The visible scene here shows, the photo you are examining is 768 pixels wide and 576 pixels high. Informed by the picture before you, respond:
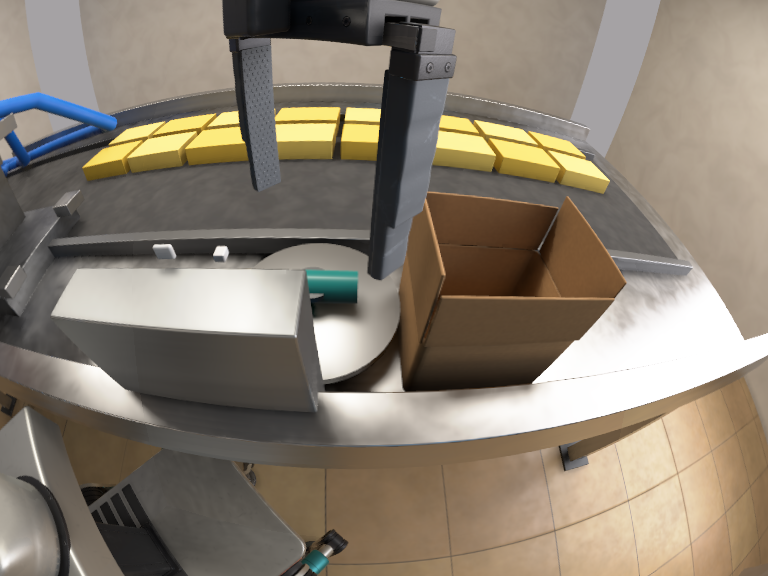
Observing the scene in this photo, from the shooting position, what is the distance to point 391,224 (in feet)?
0.51

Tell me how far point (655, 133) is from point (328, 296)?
4048 millimetres

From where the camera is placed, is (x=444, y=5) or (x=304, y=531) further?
(x=444, y=5)

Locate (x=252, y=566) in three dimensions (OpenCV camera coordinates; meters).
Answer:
(-0.242, 0.512, 0.396)

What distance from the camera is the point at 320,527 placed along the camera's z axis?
0.91 m

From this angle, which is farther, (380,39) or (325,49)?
(325,49)

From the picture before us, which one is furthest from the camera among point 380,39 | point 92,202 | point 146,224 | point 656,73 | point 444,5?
point 444,5

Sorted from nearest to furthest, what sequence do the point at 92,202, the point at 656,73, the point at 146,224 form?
the point at 146,224
the point at 92,202
the point at 656,73

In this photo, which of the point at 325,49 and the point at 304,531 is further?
the point at 325,49

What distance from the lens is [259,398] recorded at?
0.23 metres

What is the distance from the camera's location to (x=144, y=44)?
2.64 m

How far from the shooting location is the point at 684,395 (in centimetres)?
30.4

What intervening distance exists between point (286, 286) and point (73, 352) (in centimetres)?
47.4

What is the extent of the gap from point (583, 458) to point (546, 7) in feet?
16.09

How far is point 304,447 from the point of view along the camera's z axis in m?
0.23

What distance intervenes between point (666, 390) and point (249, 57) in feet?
1.78

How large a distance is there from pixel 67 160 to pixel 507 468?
2.19 m

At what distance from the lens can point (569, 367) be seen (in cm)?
41.1

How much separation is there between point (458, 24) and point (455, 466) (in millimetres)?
4521

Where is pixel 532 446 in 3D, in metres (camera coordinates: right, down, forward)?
(0.174, 0.186, 0.317)

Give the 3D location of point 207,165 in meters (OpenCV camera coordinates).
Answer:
(-0.440, -0.306, 0.677)

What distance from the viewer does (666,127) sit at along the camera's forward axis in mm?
2173

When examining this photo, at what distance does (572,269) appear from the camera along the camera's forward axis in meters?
0.32
